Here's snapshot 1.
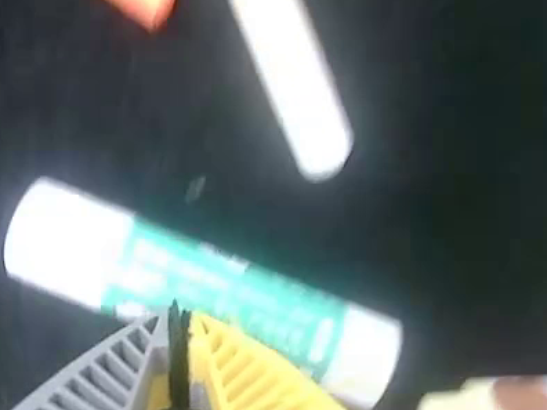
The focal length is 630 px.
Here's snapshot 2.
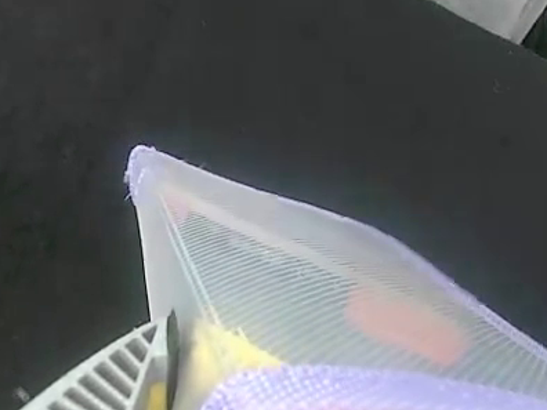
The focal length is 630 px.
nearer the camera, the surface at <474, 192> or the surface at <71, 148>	The surface at <71, 148>.
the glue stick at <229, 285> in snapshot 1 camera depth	0.13 m.
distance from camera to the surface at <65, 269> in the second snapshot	0.29 m.
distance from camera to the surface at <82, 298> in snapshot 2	0.29 m.
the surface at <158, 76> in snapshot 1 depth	0.16 m.
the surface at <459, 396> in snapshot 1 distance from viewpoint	0.15 m.
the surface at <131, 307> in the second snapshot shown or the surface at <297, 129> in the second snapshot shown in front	The surface at <131, 307> in the second snapshot shown.
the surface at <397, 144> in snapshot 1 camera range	0.16 m.
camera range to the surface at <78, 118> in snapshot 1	0.16 m.
